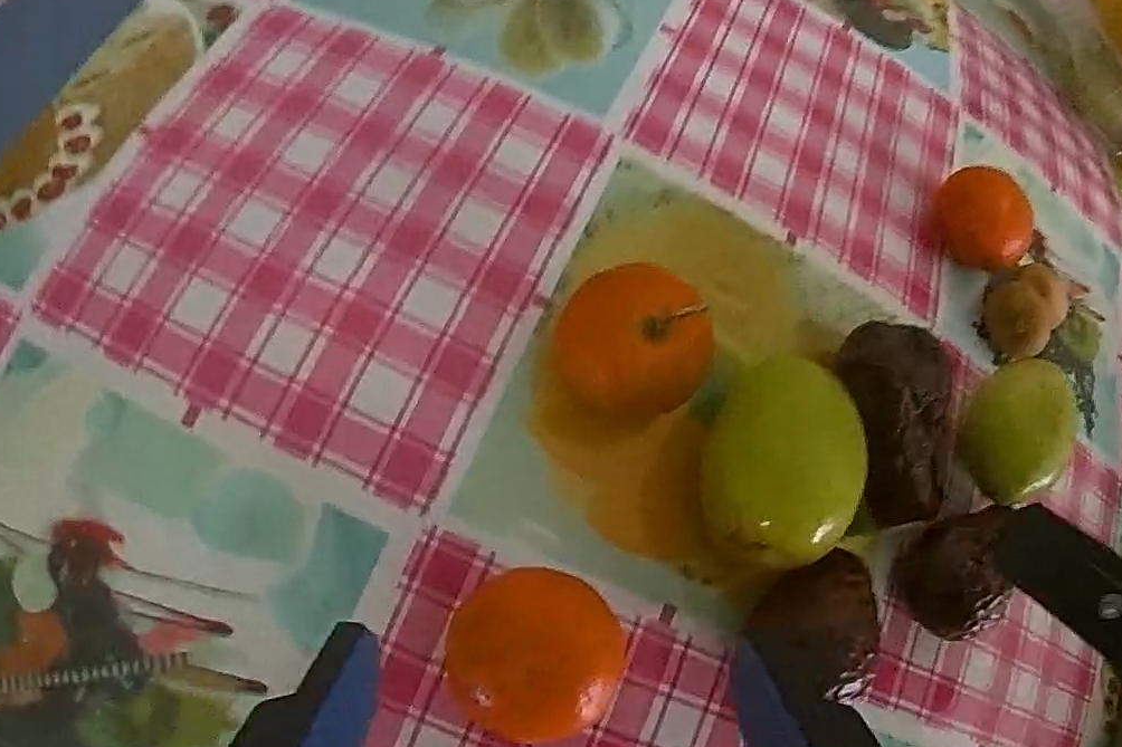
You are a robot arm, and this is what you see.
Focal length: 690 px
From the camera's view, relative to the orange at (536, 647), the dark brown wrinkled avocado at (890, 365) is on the right.
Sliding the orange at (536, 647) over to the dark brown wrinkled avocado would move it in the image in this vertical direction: up.
